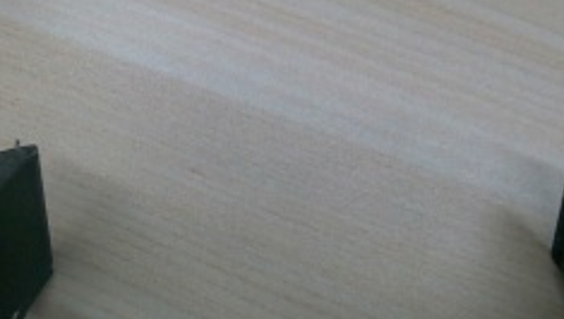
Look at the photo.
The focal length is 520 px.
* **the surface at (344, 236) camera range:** 10.2 centimetres
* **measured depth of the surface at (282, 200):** 10.4 centimetres
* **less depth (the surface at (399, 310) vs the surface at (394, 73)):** the surface at (399, 310)
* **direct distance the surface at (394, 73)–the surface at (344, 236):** 4.0 centimetres
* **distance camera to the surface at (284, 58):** 11.8 centimetres
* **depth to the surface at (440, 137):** 11.1 centimetres
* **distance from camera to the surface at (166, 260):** 9.9 centimetres
